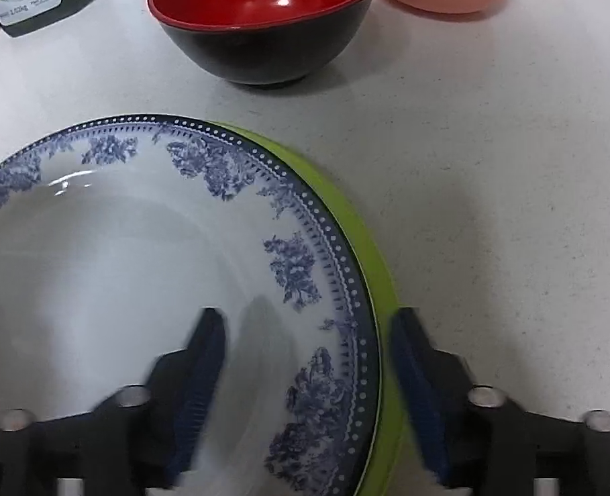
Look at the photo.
Operator: how far away is pixel (184, 466) from the camera in this shot
Robot: Roughly 7.4 centimeters
Operator: What's the depth of pixel (539, 439) in this frame?
Robot: Roughly 6.8 centimeters
Operator: Less than 9 centimeters from the camera: is that where pixel (102, 348) is? (Y/N)
Robot: N
Operator: Pixel (141, 392) closer than 4 centimeters to the lens? (Y/N)
Robot: N
Operator: Tell me the distance from the viewpoint to pixel (22, 145).
Robot: Roughly 21.7 centimeters
Operator: What's the distance to pixel (358, 37) from the camera position?
Robot: Roughly 24.0 centimeters
